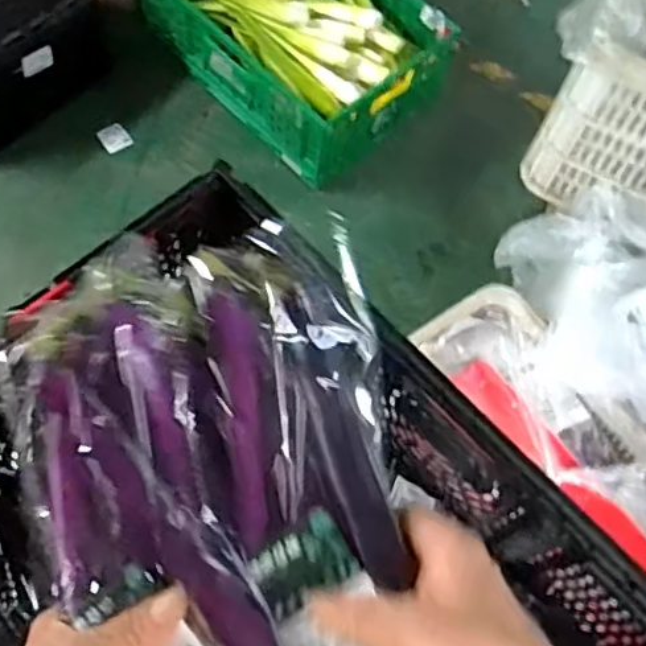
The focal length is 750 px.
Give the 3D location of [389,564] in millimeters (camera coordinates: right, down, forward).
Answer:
(33, 122, 390)

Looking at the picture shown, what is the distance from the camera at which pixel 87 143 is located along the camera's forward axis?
5.704ft

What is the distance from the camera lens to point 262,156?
1821 mm

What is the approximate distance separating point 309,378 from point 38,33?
1479 mm

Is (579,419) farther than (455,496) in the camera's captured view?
Yes

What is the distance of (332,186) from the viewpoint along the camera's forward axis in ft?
5.844

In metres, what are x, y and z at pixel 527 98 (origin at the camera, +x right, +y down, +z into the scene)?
(0.515, -0.570, 1.938)

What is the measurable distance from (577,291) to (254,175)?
0.898 meters

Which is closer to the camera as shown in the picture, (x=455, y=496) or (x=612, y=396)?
(x=455, y=496)

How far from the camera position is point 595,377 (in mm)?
1164

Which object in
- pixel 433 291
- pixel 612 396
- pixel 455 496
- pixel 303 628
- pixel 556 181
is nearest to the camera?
pixel 303 628

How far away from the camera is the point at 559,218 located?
1271 millimetres

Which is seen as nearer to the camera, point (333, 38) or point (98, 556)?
point (98, 556)

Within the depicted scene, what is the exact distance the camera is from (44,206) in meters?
1.717

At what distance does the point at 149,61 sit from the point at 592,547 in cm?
153.8

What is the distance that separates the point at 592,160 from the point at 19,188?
1222 millimetres

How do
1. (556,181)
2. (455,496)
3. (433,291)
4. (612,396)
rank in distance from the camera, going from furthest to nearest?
(433,291), (556,181), (612,396), (455,496)

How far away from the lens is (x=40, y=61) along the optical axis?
1626 mm

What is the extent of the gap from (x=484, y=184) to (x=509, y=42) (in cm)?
41.6

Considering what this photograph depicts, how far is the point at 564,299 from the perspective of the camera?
1183 millimetres

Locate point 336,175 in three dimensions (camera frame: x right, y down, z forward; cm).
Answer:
(2.9, -34.9, 177.2)

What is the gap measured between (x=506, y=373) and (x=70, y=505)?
92.2 centimetres

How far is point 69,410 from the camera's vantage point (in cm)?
37.7
